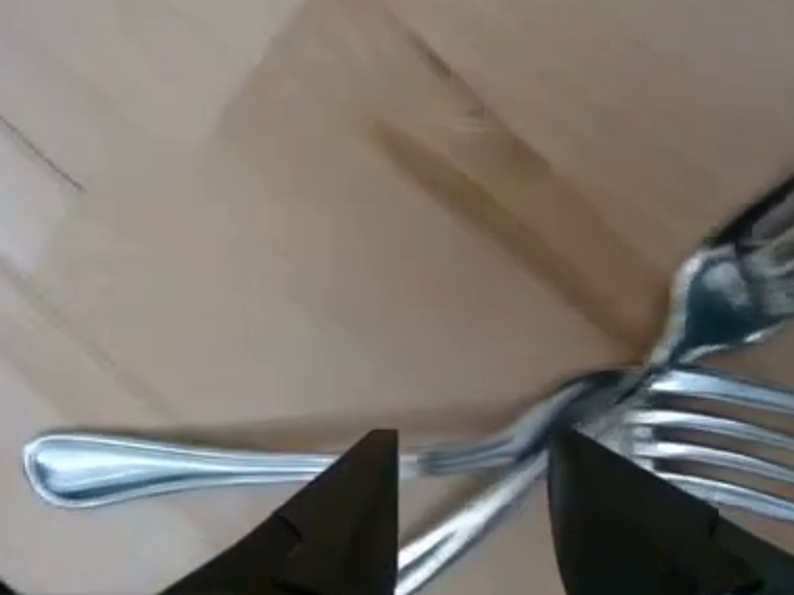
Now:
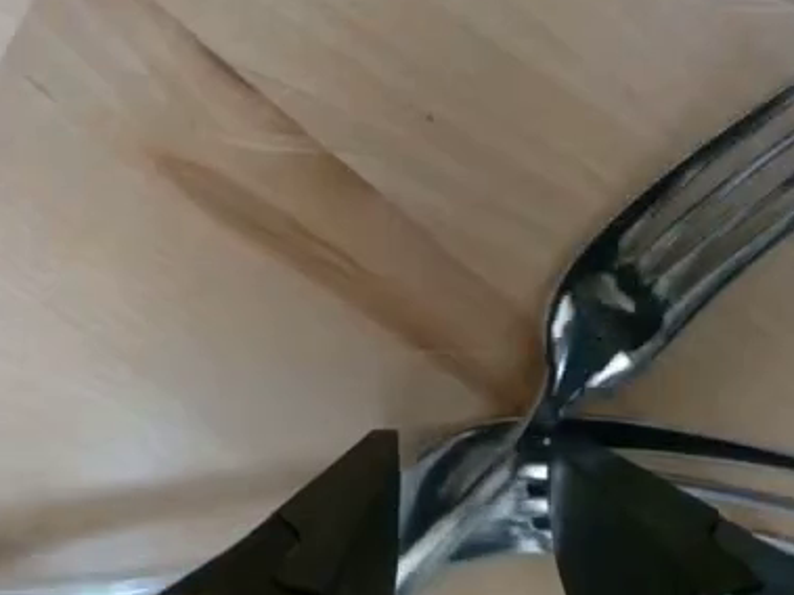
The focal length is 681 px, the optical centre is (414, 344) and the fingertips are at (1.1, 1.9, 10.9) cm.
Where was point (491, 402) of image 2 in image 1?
[620, 351]
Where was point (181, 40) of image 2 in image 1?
[403, 39]
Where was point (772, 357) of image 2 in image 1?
out of view
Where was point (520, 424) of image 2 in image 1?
[635, 372]
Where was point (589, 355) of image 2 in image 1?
[711, 320]
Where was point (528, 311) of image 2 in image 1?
[666, 275]
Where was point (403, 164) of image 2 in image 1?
[577, 146]
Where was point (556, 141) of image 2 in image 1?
[711, 134]
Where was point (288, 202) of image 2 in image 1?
[476, 172]
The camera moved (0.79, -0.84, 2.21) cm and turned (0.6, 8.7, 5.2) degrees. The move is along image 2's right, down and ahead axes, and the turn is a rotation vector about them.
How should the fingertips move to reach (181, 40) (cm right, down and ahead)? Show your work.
In image 1: (403, 39)
Lens distortion: small
Corrected for the turn = (403, 39) rotated by (-0.6, -8.7, -5.2) degrees = (271, 49)
Shift in x = 271 - 181 = 90 px
Pixels from centre = 271 - 414 = -143 px
Depth = (focal length · move right - pixels from centre · move ahead) / shift = (681 · 0.79 - (-143) · 2.21) / 90 = (537.99 - (-316.03)) / 90 = 854.02 / 90 = 9.5 cm
Right of the camera = (x - centre x) · depth / focal length = (181 - 414) · 9.5 / 681 = -3.3 cm
Down from the camera = (y - centre y) · depth / focal length = (40 - 344) · 9.5 / 681 = -4.2 cm
Offset = (right, down, depth) - fingertips = (-3.3, -4.2, 9.5) - (1.1, 1.9, 10.9) = (-4.4, -6.1, -1.4) cm
Between the fingers? no
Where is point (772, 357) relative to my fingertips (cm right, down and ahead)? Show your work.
In image 1: out of view, so can't triangulate
Estimated depth ≈ 10.5 cm
Right of the camera = (x - centre x) · depth / focal length = (772 - 414) · 10.5 / 681 = 5.5 cm
Down from the camera = (y - centre y) · depth / focal length = (357 - 344) · 10.5 / 681 = 0.2 cm
Offset = (right, down, depth) - fingertips = (5.5, 0.2, 10.5) - (1.1, 1.9, 10.9) = (4.4, -1.7, -0.4) cm
Between the fingers? maybe
